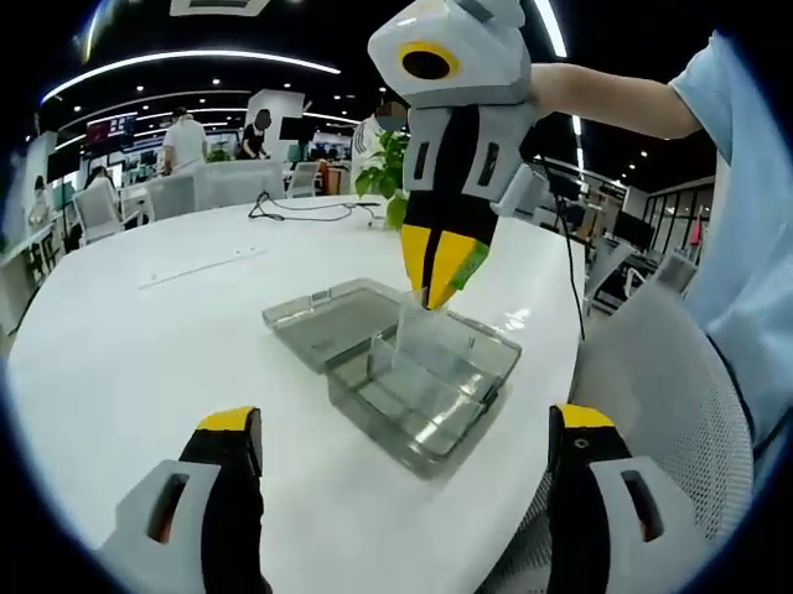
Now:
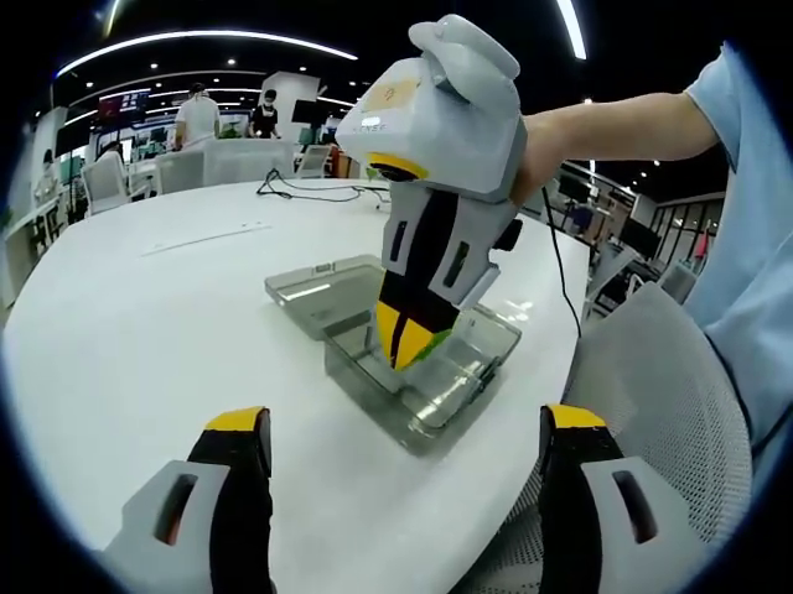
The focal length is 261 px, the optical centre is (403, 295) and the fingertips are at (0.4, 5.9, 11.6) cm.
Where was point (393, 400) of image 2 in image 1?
[397, 428]
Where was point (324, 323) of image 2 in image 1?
[325, 356]
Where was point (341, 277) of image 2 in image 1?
[338, 303]
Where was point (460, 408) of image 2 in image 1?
[464, 432]
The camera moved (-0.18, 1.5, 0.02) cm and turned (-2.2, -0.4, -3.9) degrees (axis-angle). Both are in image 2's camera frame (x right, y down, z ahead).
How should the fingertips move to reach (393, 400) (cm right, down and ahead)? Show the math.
Match in image 1: (397, 428)
Lens distortion: too large to triangulate
Depth ≈ 15.4 cm
Right of the camera ≈ -0.6 cm
Down from the camera ≈ 6.6 cm
Offset = (right, down, depth) − fingertips = (-0.6, 6.6, 15.4) − (0.4, 5.9, 11.6) = (-1.0, 0.7, 3.8) cm
Would closing now pinch that exact spot? no
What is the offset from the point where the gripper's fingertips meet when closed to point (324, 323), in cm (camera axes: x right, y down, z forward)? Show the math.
Match in image 1: (325, 356)
Lens distortion: too large to triangulate
Depth ≈ 22.5 cm
Right of the camera ≈ -7.1 cm
Down from the camera ≈ 2.5 cm
Offset = (right, down, depth) − fingertips = (-7.1, 2.5, 22.5) − (0.4, 5.9, 11.6) = (-7.5, -3.4, 10.9) cm
Would closing now pinch that exact spot? no
